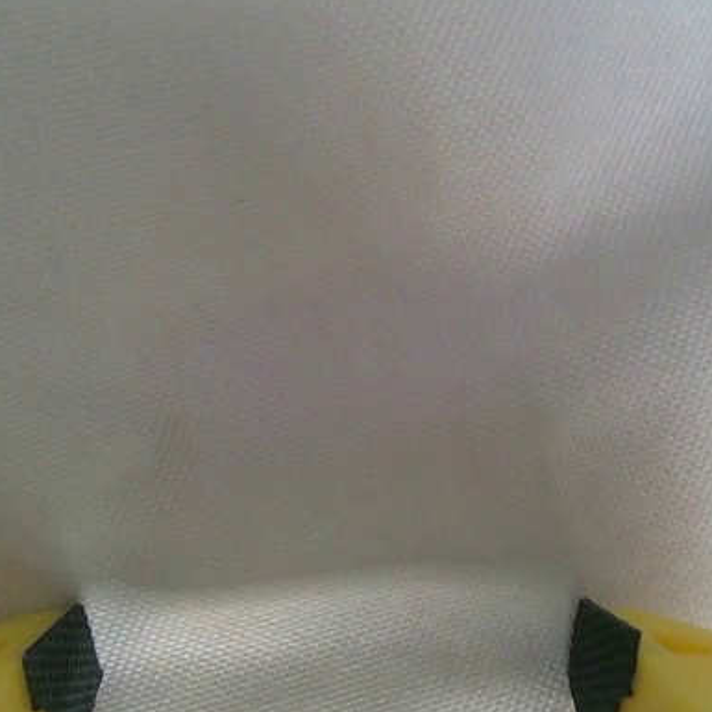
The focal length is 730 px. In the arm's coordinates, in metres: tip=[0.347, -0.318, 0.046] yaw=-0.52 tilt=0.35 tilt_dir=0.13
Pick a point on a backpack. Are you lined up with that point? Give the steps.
Backpack: pixel (319, 267)
Spot straight below the gripper: (326, 629)
Error right in the image ≈ 0.001 m
Error up in the image ≈ 0.048 m
Image right, in the arm's axes = (cos(yaw), sin(yaw)) = (cos(-0.52), sin(-0.52)) = (0.868, -0.497)
Image up, in the arm's axes = (-sin(yaw), cos(yaw)) = (0.497, 0.868)
Move = error right × image right + error up × image up = 0.001 × (0.868, -0.497) + 0.048 × (0.497, 0.868) = (0.025, 0.041) m
Target = tip + move = (0.347, -0.318) + (0.025, 0.041) = (0.372, -0.277) m
Length of the move = √(0.025² + 0.041²) = 0.048 m
Lined up (within 0.02 m)? 0.048 ≥ 0.02, so no
